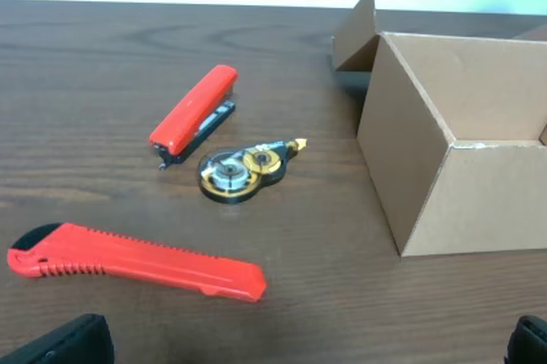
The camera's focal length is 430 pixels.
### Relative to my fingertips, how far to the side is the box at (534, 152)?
Right by 127 mm.

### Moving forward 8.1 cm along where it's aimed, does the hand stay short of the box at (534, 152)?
Yes.

